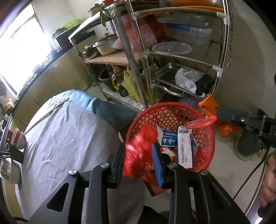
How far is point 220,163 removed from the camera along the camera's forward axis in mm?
575

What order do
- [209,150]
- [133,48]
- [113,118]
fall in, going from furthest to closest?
1. [133,48]
2. [113,118]
3. [209,150]

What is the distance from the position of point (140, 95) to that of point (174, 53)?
33.4 cm

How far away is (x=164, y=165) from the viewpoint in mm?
80

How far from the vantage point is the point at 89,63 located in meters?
0.718

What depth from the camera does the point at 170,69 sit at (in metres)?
0.567

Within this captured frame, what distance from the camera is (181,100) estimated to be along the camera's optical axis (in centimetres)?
64.9

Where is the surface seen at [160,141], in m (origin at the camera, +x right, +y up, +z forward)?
(0.068, -0.069, 0.300)

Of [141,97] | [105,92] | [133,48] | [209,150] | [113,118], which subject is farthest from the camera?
[105,92]

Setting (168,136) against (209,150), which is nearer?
(209,150)

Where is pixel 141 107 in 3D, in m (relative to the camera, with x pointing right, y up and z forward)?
(0.030, 0.078, 0.790)

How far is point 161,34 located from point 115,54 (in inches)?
12.76

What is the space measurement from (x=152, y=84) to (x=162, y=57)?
0.401m

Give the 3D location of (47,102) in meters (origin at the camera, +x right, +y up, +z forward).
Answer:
(-0.581, 0.100, 0.492)

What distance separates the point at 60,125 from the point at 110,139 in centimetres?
23.7

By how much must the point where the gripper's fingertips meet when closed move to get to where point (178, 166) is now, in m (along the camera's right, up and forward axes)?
(0.033, -0.004, -0.055)

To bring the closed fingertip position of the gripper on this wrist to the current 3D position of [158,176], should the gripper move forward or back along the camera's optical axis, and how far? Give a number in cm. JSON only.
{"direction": "back", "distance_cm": 5.5}

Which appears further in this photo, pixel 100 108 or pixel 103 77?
pixel 103 77

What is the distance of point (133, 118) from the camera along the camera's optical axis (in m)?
0.483

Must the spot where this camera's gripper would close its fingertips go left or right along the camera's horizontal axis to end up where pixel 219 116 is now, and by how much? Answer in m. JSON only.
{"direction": "right", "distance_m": 0.103}

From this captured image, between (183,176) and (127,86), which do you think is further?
(127,86)

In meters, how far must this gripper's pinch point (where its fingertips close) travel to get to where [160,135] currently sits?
0.199

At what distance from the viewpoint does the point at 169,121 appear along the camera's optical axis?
36.2 centimetres

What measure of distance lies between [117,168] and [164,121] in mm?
307

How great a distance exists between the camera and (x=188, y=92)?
395 mm

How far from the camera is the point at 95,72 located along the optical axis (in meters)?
1.066

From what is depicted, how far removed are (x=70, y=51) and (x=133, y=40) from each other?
124.7cm
